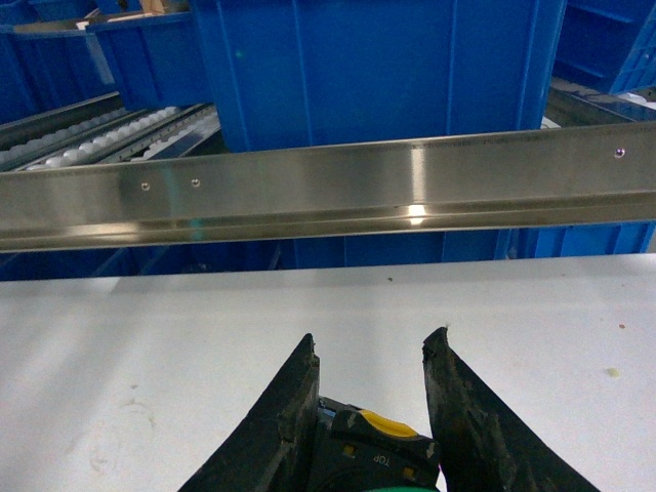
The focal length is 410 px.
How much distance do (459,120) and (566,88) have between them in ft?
0.82

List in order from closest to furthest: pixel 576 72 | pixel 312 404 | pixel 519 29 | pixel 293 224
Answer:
pixel 312 404, pixel 519 29, pixel 293 224, pixel 576 72

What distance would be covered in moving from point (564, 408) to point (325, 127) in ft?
1.11

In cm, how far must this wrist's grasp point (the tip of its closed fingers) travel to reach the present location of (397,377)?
31.4

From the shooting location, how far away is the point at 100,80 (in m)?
1.05

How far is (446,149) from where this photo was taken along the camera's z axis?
38.4cm

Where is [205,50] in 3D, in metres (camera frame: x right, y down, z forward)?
(-0.120, -0.188, 0.378)

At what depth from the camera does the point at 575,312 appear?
1.429 ft

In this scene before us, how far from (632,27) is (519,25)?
30.0 cm

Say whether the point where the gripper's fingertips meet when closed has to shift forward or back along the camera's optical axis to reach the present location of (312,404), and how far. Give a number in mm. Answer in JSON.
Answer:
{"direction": "back", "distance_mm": 20}

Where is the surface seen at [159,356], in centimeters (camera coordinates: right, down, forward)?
(-19.4, 11.2, 45.0)

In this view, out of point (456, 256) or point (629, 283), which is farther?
point (456, 256)

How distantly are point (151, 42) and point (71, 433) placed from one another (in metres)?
0.75

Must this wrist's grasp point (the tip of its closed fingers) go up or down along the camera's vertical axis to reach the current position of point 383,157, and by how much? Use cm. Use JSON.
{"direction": "up", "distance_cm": 11.5}

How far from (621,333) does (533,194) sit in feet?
0.54

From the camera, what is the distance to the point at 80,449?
375mm

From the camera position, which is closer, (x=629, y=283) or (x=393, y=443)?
(x=393, y=443)

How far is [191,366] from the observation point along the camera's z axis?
0.43 metres

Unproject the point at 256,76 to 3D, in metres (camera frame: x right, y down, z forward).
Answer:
(-0.074, -0.166, 0.384)

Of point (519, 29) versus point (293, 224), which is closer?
point (519, 29)

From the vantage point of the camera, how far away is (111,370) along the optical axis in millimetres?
442

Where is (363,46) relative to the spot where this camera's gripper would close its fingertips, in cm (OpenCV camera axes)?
(1.5, -20.7, 26.4)

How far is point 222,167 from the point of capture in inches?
16.11

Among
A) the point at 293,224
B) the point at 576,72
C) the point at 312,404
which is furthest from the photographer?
the point at 576,72

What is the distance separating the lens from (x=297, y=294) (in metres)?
0.50

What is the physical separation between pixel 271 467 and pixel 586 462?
0.36 m

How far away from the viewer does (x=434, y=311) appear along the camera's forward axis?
45.4 cm
